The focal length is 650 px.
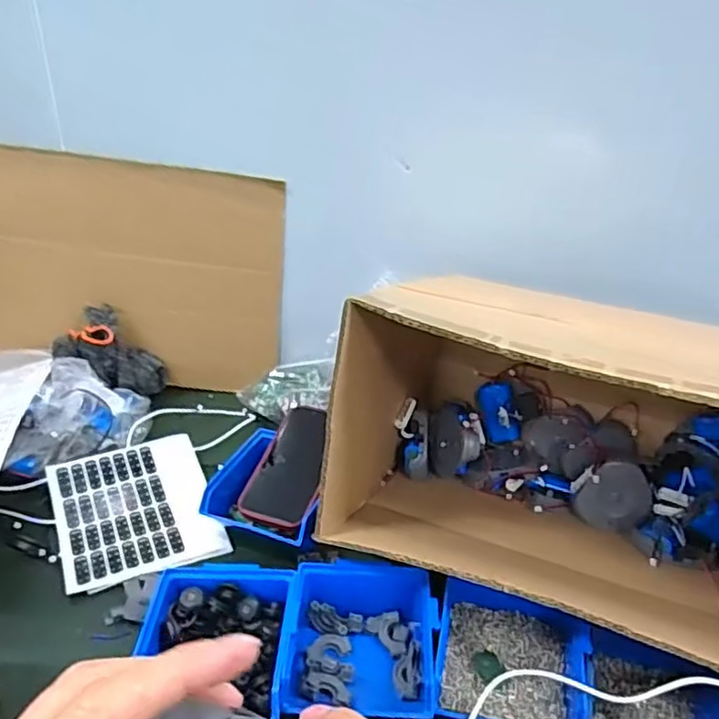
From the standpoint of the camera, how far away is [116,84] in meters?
0.811

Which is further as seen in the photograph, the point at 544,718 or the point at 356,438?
the point at 356,438

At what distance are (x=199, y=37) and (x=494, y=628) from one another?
768 mm

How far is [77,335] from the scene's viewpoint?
0.846 meters

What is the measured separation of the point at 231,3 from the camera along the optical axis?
2.798ft

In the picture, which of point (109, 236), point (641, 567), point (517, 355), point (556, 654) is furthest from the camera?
point (109, 236)

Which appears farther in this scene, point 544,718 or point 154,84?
point 154,84

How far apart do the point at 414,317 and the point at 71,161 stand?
1.660 ft

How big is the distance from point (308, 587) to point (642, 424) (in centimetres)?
40.7

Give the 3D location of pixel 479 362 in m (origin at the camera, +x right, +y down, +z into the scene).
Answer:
(0.140, 0.005, 0.754)

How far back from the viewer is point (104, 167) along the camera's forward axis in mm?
784

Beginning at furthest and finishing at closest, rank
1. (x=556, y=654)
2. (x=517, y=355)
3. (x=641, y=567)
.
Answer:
(x=641, y=567) > (x=556, y=654) > (x=517, y=355)

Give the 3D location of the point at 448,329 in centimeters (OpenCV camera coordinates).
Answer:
(6.7, -2.1, 48.7)

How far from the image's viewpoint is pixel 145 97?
2.752 feet

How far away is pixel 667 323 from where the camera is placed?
1.914 feet

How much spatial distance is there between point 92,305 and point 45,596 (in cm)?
40.5

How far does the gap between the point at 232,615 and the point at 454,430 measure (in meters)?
0.312

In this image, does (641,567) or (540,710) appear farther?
(641,567)

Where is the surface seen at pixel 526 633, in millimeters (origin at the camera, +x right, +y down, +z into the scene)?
(147, 242, 557)

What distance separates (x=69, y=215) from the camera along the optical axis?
0.813 m

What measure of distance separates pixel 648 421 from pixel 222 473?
0.468 metres

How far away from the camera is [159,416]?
33.62 inches

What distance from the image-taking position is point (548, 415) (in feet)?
2.408
